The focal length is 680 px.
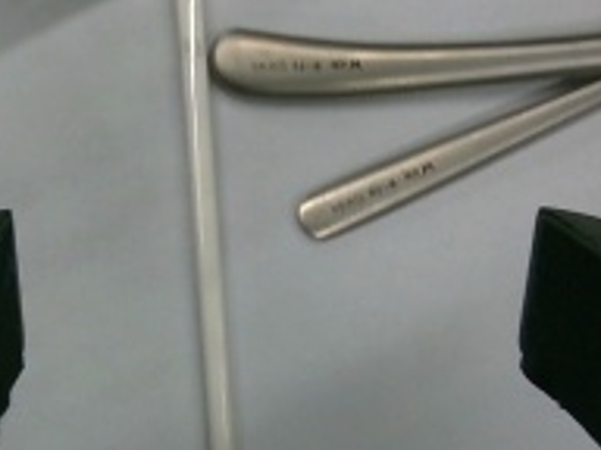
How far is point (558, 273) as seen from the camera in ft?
0.31

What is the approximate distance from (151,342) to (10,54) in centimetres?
8.6

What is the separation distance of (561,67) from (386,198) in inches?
2.40

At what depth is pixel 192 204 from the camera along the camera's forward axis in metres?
0.18

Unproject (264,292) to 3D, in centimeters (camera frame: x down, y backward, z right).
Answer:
(1.8, -18.1, -1.0)

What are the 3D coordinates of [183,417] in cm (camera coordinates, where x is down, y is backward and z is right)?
(5.0, -17.6, -3.1)

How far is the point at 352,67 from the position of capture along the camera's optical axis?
18.6 cm

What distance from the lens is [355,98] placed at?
18.9cm

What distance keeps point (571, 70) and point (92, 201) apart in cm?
13.5

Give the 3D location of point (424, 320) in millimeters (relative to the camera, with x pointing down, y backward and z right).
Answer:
(25, -188, 32)

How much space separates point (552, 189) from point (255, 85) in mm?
87

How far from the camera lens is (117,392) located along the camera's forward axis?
0.569ft

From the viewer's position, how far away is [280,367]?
0.18 meters

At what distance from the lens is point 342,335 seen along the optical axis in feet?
0.60

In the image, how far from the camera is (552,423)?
7.56 inches

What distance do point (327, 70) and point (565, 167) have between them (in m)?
0.07

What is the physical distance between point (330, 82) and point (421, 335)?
72mm

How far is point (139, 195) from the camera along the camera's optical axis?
17.7cm
